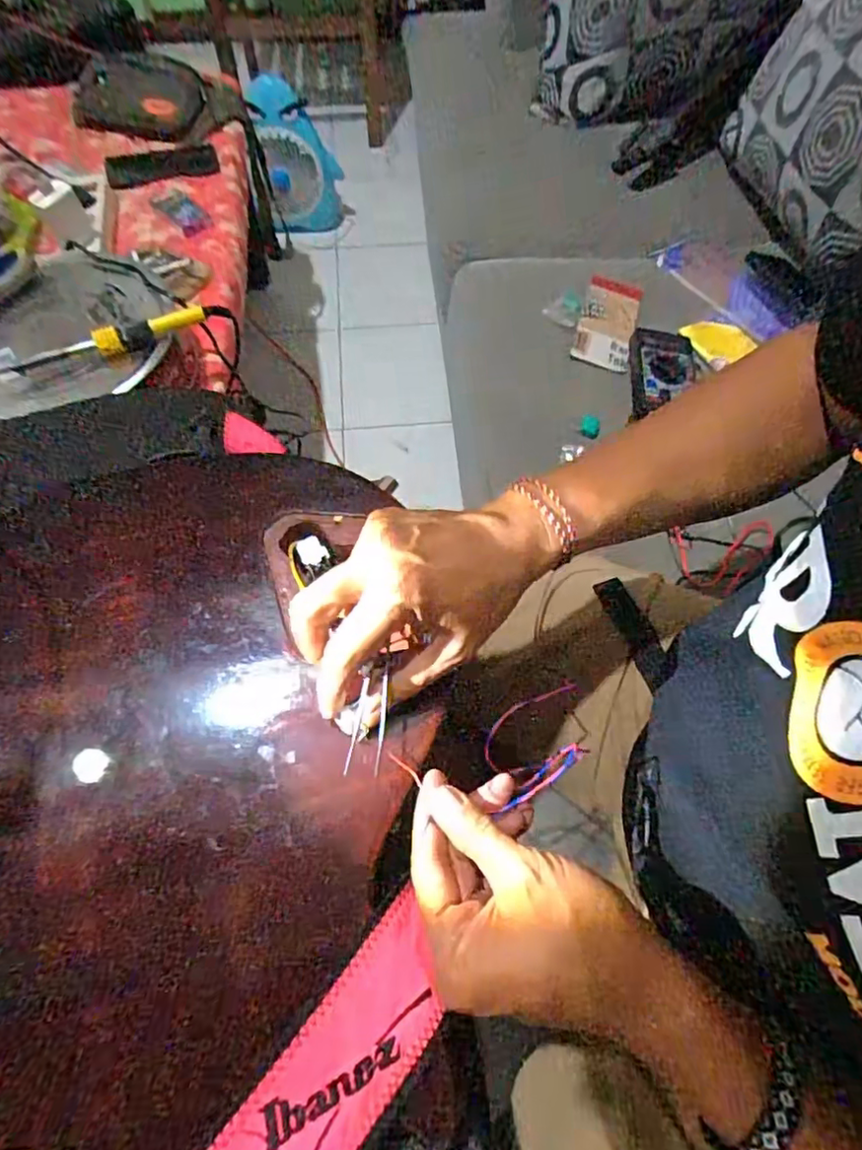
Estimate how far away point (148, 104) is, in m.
0.893
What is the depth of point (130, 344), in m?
0.594
